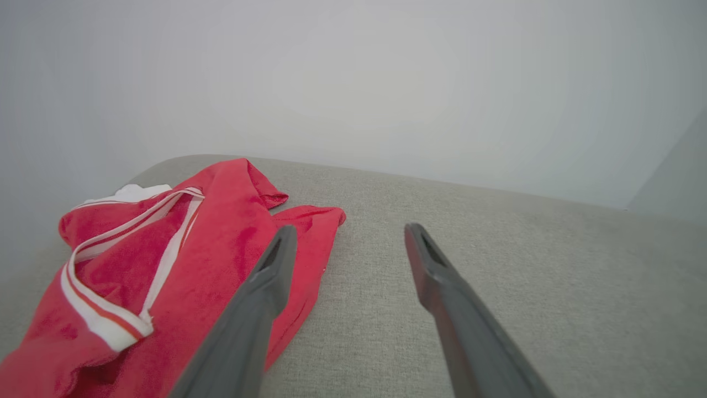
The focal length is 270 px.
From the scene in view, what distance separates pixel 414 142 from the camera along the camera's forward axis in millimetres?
548

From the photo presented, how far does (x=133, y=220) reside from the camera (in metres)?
0.227

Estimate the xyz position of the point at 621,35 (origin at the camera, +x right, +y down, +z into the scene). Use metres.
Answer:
(0.483, -0.282, 0.455)

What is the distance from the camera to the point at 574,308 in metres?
0.244

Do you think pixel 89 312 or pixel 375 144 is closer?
pixel 89 312

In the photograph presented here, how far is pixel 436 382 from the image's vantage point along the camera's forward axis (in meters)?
0.185

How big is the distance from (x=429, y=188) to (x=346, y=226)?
0.163 meters

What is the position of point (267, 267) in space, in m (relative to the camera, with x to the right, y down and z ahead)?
(-0.027, 0.024, 0.089)

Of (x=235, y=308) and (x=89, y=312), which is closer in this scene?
(x=235, y=308)

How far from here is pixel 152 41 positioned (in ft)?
1.491

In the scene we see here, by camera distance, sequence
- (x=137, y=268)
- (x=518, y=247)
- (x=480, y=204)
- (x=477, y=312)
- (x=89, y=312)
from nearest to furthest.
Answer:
(x=477, y=312) < (x=89, y=312) < (x=137, y=268) < (x=518, y=247) < (x=480, y=204)

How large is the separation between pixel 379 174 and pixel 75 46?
1.925 feet

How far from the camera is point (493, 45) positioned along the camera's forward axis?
0.461 m

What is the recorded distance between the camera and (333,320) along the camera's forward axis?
0.703 ft

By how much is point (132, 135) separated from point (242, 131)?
0.763 ft

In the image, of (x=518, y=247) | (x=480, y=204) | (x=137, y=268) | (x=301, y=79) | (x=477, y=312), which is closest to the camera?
(x=477, y=312)

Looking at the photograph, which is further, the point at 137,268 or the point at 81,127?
the point at 81,127

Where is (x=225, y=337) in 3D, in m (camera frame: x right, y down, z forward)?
(-0.031, 0.036, 0.066)

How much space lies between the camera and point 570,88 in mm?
501

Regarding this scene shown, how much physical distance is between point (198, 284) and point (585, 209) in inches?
20.98

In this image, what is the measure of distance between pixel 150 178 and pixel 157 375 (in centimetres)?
30.9

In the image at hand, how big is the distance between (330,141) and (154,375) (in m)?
0.452

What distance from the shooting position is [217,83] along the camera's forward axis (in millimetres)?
490
